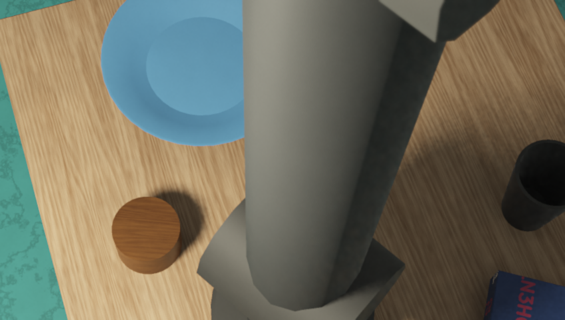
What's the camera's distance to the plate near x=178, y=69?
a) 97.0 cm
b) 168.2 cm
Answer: a
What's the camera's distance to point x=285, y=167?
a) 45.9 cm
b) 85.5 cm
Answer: a
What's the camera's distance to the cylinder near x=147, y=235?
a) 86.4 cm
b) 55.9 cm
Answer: a
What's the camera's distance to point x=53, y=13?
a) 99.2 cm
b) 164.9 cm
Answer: a
